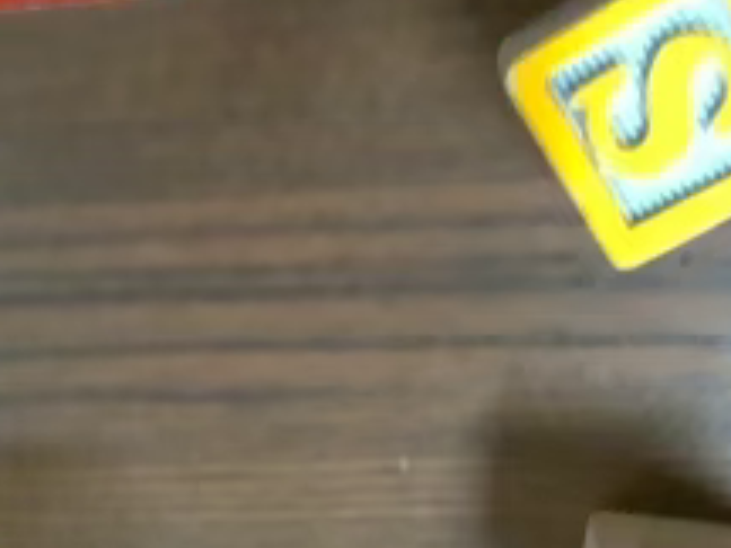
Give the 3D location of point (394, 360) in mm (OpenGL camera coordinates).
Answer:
(4, -14, -187)

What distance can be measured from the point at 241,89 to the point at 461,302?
49 millimetres

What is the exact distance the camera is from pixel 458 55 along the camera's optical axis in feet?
0.560

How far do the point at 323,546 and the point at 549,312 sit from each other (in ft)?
0.193

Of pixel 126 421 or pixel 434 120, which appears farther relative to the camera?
pixel 126 421

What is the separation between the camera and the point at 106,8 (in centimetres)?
17.3

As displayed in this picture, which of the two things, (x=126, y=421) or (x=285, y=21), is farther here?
(x=126, y=421)

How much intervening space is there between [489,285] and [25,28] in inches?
3.39

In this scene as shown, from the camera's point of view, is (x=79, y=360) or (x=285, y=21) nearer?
(x=285, y=21)

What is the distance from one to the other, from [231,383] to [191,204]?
3.3cm

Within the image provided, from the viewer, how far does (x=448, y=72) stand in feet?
0.564

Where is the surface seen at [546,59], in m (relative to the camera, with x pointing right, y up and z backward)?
(0.021, 0.026, -0.140)

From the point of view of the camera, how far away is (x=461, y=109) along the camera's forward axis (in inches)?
6.82

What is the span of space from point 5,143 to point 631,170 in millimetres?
101

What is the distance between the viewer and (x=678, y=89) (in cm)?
14.0

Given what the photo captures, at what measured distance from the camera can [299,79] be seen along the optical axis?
17.4 cm

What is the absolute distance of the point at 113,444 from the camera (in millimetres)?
196

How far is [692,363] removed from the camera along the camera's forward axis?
7.18 inches

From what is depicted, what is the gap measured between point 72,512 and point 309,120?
8.7 cm

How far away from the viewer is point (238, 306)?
186 millimetres

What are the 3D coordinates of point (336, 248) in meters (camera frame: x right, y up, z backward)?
(-0.005, 0.004, -0.182)
